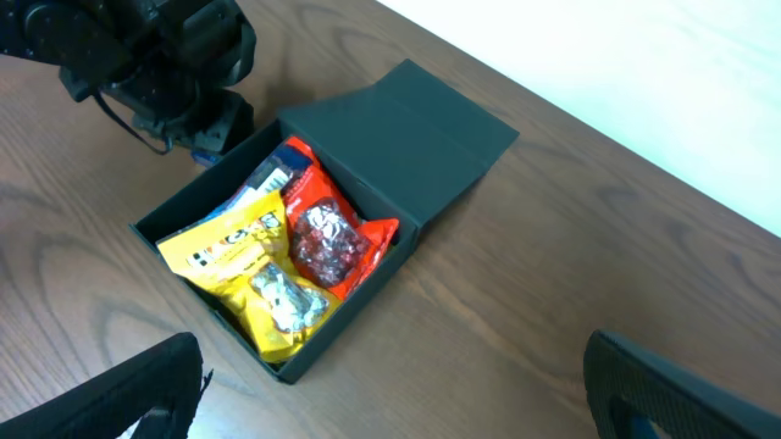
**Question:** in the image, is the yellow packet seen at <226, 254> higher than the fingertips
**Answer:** yes

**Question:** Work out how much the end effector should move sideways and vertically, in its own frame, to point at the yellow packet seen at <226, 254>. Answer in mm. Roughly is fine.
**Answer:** left: 140 mm, down: 100 mm

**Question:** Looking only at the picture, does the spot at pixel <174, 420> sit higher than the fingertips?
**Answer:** no

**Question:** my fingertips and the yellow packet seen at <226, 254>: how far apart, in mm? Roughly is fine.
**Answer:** about 283 mm

